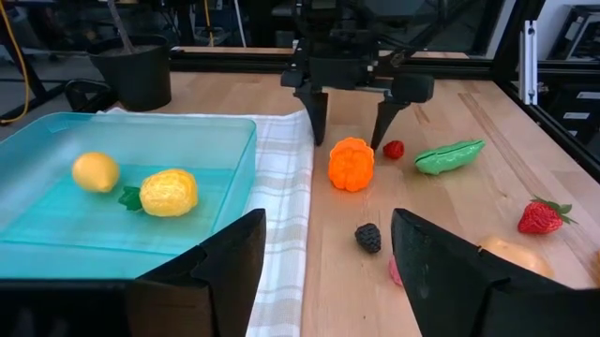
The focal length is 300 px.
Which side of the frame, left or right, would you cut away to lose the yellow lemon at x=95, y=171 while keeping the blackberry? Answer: left
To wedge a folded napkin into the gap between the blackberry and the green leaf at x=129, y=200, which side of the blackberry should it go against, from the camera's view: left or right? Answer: left
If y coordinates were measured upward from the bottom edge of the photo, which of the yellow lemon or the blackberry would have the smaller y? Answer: the blackberry
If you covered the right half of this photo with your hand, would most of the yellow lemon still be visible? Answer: yes
